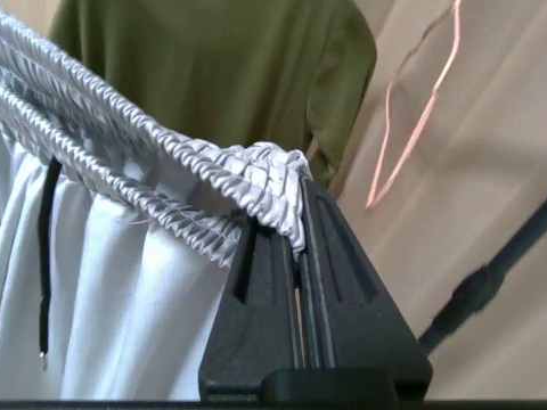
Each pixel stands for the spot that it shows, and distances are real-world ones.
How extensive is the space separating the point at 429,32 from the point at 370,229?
33.0 centimetres

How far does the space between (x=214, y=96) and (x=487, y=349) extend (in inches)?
24.93

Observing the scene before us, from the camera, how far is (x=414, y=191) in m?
0.612

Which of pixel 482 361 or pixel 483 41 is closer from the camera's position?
pixel 483 41

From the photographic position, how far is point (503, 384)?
67.1 centimetres

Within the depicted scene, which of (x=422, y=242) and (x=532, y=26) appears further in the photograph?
(x=422, y=242)

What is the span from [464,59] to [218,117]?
350 millimetres

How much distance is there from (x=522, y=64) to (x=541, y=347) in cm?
45.5

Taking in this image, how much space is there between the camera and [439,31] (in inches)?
19.84

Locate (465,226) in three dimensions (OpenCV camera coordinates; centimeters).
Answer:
(30.7, 3.4, 59.5)

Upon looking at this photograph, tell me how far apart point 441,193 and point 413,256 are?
13.1 centimetres

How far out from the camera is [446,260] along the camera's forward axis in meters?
0.631

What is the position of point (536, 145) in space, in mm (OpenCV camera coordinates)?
(357, -81, 506)

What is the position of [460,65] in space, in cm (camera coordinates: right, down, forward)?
(25.7, -19.1, 50.9)

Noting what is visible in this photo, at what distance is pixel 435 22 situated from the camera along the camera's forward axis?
1.620 ft

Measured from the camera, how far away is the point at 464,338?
67.4cm

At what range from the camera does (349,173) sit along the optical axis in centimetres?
65.2

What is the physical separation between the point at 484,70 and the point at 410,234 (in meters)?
0.278

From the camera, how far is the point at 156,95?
497 millimetres

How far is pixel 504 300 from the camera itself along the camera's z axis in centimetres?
61.5
